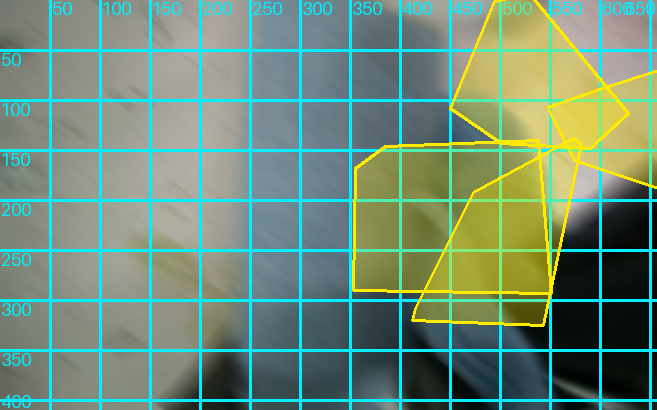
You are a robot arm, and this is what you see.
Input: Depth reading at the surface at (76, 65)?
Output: 0.076 m
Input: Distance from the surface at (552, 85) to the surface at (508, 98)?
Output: 0.033 m
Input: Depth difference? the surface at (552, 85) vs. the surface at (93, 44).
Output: 0.054 m
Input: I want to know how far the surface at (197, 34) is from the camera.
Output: 0.085 m
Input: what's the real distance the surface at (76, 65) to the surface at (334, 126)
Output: 0.090 m
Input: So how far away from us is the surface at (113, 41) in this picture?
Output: 0.078 m
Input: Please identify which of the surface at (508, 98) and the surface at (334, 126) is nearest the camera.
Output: the surface at (334, 126)
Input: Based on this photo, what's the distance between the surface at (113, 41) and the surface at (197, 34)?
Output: 0.027 m
